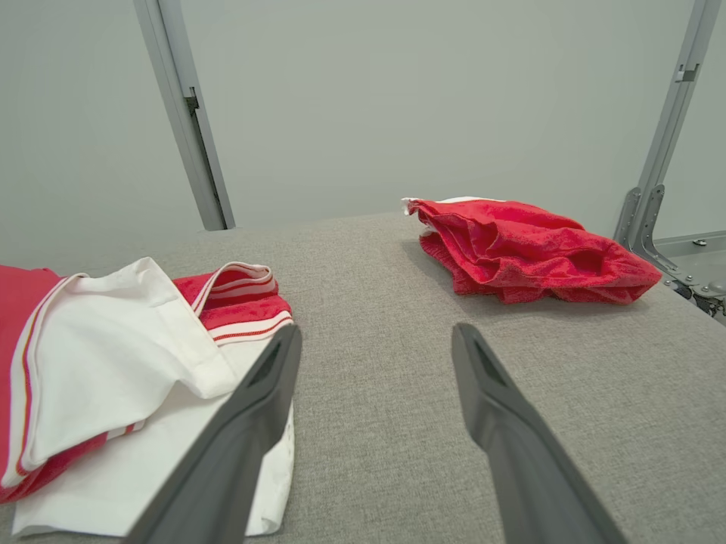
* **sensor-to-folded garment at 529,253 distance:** 10.4 in
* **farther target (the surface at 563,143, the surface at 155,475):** the surface at 563,143
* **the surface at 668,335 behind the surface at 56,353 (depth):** 2.2 in
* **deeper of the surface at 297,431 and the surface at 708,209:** the surface at 708,209
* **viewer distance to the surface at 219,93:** 27.6 in
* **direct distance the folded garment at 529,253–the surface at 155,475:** 10.4 in
